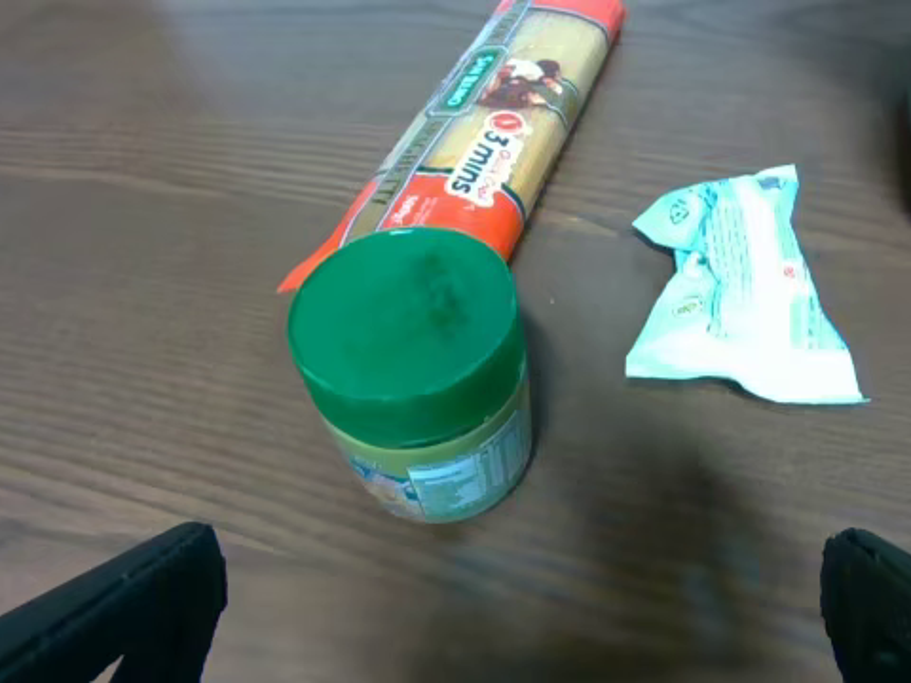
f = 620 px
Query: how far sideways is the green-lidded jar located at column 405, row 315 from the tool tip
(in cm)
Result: Left 3.1 cm
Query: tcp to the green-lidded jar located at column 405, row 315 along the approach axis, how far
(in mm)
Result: 86 mm
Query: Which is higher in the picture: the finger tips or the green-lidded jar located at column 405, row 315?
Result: The green-lidded jar located at column 405, row 315
